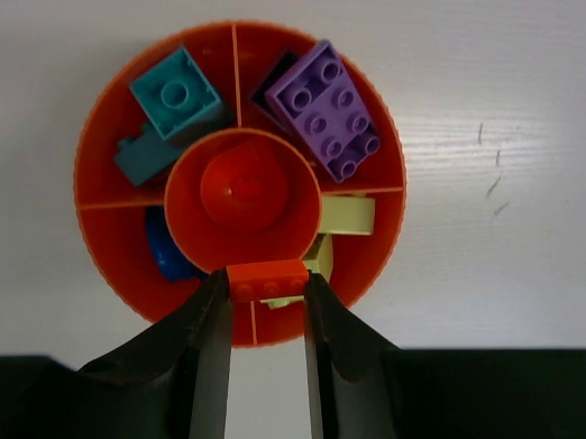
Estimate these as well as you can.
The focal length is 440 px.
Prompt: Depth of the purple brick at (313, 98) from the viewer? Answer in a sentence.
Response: The purple brick at (313, 98) is at a depth of 0.181 meters.

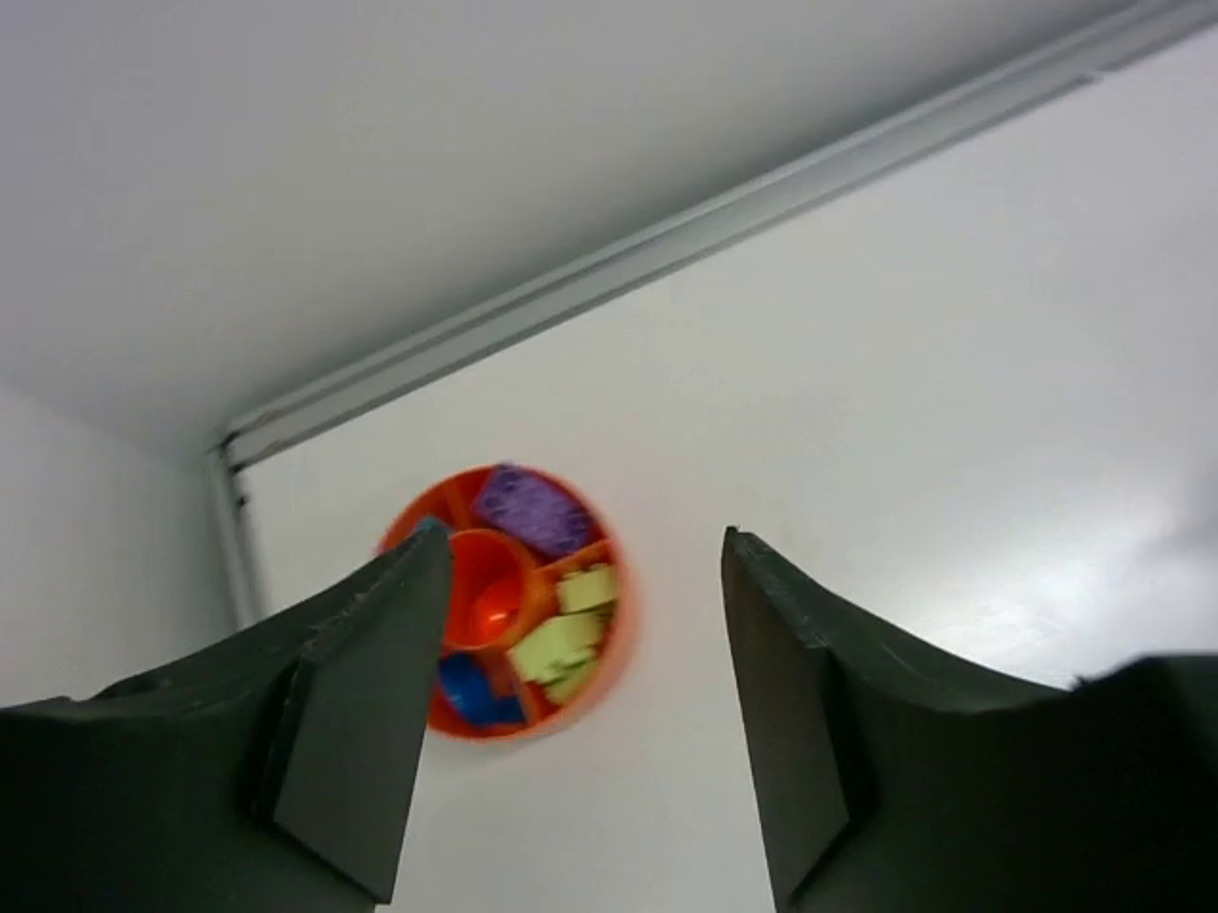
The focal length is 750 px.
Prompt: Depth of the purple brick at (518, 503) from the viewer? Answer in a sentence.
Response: The purple brick at (518, 503) is at a depth of 0.412 meters.

